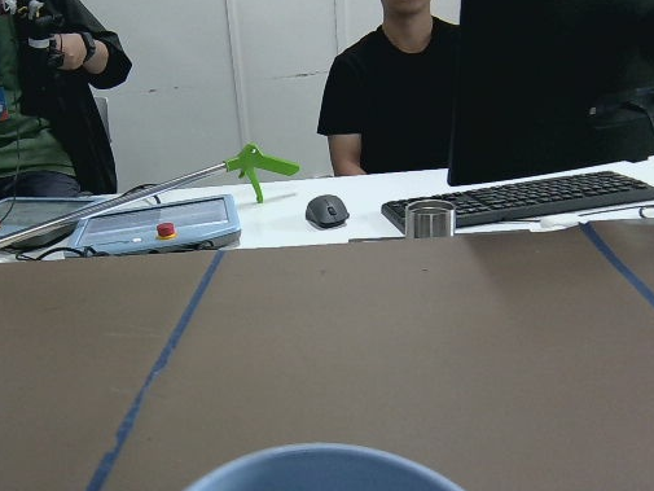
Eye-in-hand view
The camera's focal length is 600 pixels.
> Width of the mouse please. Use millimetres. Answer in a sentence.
I'd estimate 75 mm.
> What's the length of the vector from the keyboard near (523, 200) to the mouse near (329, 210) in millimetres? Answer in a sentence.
It's about 323 mm.
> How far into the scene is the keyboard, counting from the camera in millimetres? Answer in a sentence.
That's 999 mm.
